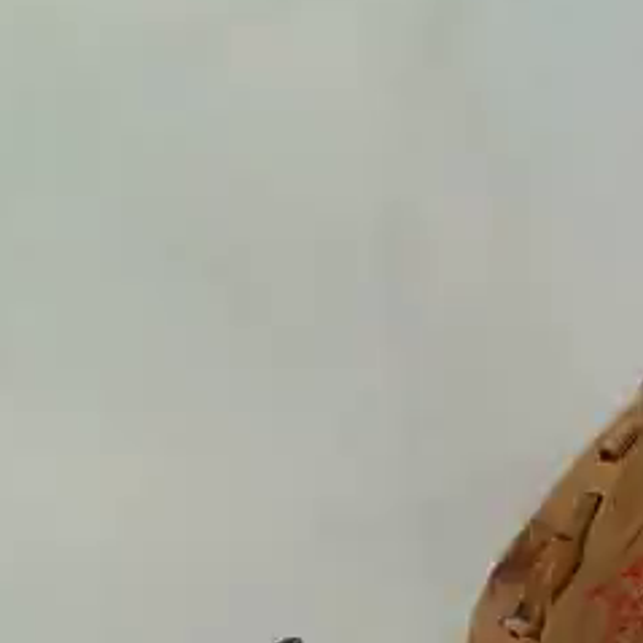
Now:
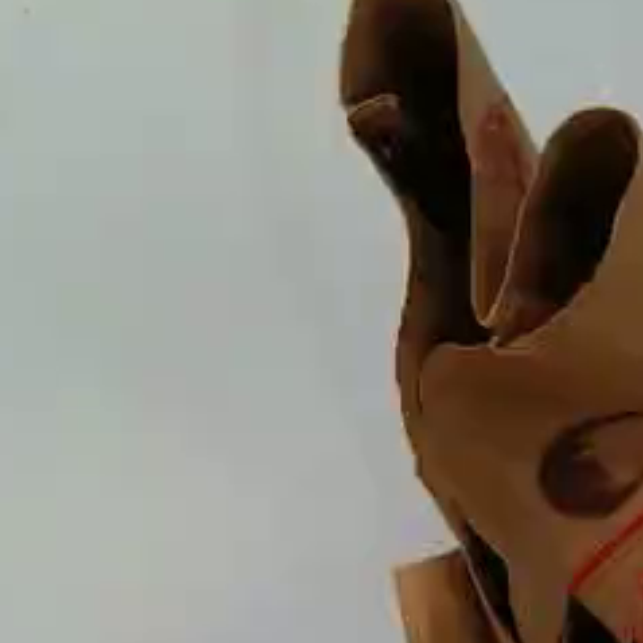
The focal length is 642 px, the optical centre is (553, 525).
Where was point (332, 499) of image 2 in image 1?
[362, 453]
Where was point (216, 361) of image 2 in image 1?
[296, 314]
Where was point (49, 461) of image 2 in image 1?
[110, 359]
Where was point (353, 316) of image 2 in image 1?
[427, 309]
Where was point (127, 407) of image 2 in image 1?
[201, 331]
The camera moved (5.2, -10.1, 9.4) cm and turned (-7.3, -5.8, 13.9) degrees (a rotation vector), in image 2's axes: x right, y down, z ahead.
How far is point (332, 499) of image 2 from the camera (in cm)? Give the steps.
Match in image 1: (362, 453)
Lens distortion: small
Without the rotation = (362, 453) rotated by (7.3, 5.8, -13.9) degrees = (406, 413)
Parallax in y = 413 - 499 = -86 px
Pixels from centre = 413 - 525 = -112 px
Depth = (focal length * move down - pixels from centre * move ahead) / parallax = (642 * (-10.1) - (-112) * 9.4) / (-86) = (-6484.2 - (-1052.8)) / (-86) = -5431.4 / (-86) = 63.2 cm
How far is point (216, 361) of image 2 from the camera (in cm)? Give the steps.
Match in image 1: (296, 314)
Lens distortion: small
Without the rotation = (296, 314) rotated by (7.3, 5.8, -13.9) degrees = (306, 292)
Parallax in x = 306 - 216 = 90 px
Pixels from centre = 306 - 553 = -247 px
Depth = (focal length * move right - pixels from centre * move ahead) / parallax = (642 * 5.2 - (-247) * 9.4) / 90 = (3338.4 - (-2321.8)) / 90 = 5660.2 / 90 = 62.9 cm
